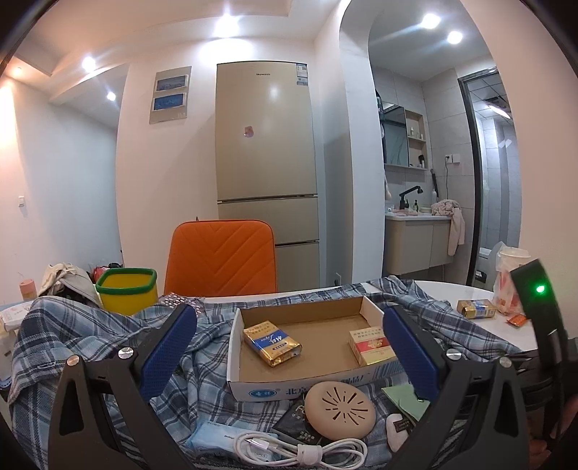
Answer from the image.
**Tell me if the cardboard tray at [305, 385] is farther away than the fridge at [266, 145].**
no

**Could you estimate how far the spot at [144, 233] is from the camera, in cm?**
147.9 centimeters

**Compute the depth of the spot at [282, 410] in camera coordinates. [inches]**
7.9 inches

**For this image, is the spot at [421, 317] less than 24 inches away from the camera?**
yes

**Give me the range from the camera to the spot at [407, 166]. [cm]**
178.0 centimeters

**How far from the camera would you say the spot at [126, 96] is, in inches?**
47.8 inches

